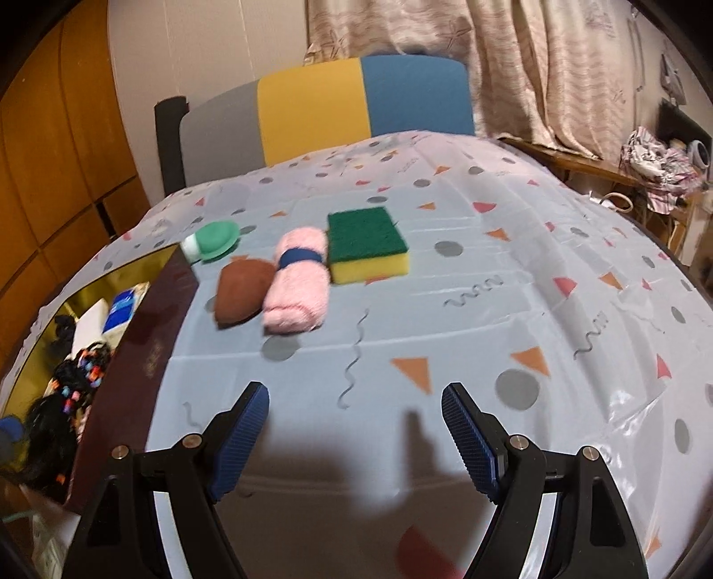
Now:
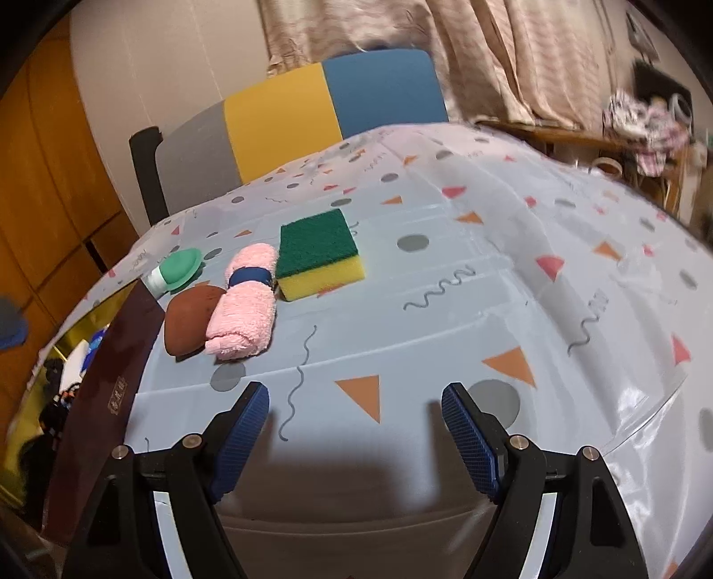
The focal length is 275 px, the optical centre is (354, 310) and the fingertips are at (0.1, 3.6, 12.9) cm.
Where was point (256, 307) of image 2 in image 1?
[318, 285]
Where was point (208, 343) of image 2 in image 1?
[266, 314]
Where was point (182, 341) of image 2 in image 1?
[234, 309]
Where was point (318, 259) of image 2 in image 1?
[372, 250]
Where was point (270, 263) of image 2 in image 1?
[323, 247]
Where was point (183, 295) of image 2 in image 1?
[237, 265]
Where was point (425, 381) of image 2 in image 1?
[466, 365]
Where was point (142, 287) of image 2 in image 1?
[180, 253]
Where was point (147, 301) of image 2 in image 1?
[179, 267]
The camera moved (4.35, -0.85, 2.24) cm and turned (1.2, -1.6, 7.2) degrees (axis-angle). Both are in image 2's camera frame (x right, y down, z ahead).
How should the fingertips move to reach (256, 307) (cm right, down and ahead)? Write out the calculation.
Same point in image 1: (318, 285)
Lens distortion: small
Corrected for the turn = (318, 285) rotated by (-1.2, 1.6, -7.2) degrees = (323, 295)
Shift in x = 323 − 256 = 67 px
Pixels from centre = 323 − 354 = -31 px
Depth = (focal length × move right − pixels from centre × move ahead) ÷ shift = (275 × 4.35 − (-31) × 2.24) ÷ 67 = (1196.25 − (-69.44)) ÷ 67 = 1265.69 ÷ 67 = 18.9 cm
Right of the camera ≈ -7.1 cm
Down from the camera ≈ -0.2 cm
Offset = (right, down, depth) − fingertips = (-7.1, -0.2, 18.9) − (0.1, 3.6, 12.9) = (-7.2, -3.8, 6.0) cm
Would closing now pinch that exact spot? no
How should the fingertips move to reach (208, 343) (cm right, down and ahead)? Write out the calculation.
Same point in image 1: (266, 314)
Lens distortion: too large to triangulate
Depth ≈ 16.7 cm
Right of the camera ≈ -9.9 cm
Down from the camera ≈ 2.2 cm
Offset = (right, down, depth) − fingertips = (-9.9, 2.2, 16.7) − (0.1, 3.6, 12.9) = (-10.0, -1.4, 3.8) cm
Would closing now pinch that exact spot? no
